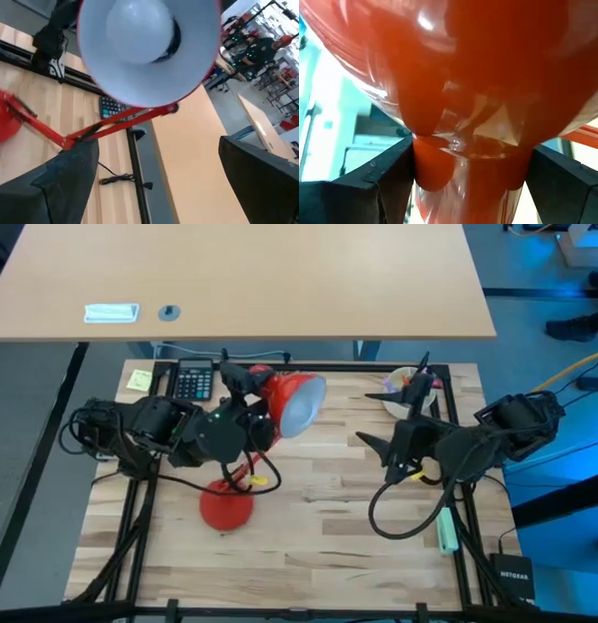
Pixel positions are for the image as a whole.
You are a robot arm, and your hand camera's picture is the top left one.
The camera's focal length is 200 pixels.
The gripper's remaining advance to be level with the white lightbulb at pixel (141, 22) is 3.7 inches.
